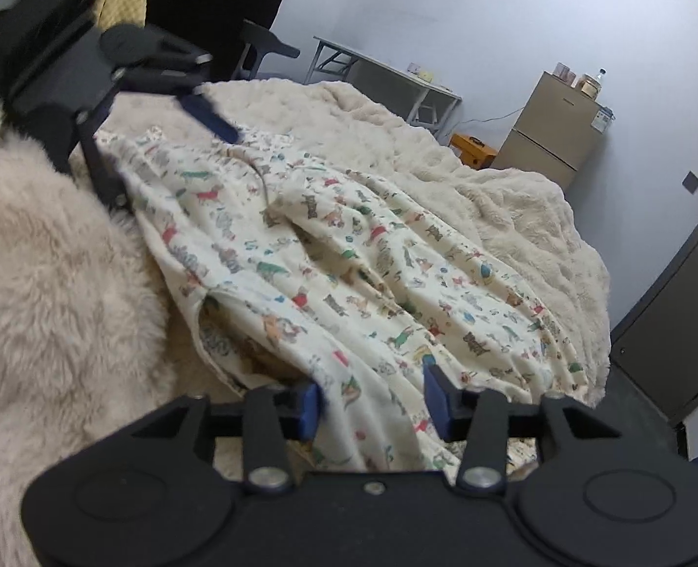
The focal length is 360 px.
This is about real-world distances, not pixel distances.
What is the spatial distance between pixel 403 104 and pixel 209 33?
131.9 cm

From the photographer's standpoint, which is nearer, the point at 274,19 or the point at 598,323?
the point at 598,323

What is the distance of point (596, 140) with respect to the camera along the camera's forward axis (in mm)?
1264

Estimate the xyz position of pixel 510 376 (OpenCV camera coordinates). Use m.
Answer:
(0.146, 0.085, 0.298)

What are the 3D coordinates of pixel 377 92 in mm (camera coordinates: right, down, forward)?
(170, -1286, 2183)

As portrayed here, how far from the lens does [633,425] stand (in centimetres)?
135.6

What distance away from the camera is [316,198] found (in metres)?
0.345

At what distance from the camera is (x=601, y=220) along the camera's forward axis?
1.644 metres

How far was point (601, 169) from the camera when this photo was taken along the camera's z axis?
1.571m

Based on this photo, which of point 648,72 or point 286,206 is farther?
point 648,72

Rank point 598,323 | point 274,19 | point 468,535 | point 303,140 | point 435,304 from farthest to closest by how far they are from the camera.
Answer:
point 274,19
point 303,140
point 598,323
point 435,304
point 468,535

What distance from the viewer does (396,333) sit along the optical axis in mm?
284

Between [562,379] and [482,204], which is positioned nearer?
[562,379]

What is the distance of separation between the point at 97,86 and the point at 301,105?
3.482ft

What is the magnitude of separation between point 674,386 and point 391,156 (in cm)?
216.8

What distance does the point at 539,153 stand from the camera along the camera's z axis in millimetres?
1461

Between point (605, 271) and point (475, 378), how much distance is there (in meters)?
0.892

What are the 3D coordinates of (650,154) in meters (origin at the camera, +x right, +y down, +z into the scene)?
(1.603, -0.711, 1.343)

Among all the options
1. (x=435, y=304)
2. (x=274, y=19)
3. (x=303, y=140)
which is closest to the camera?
(x=435, y=304)

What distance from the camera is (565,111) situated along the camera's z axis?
131.2cm

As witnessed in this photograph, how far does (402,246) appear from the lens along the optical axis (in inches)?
14.20

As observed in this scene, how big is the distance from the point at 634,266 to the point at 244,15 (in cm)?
281.4

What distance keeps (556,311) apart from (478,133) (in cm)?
190.0
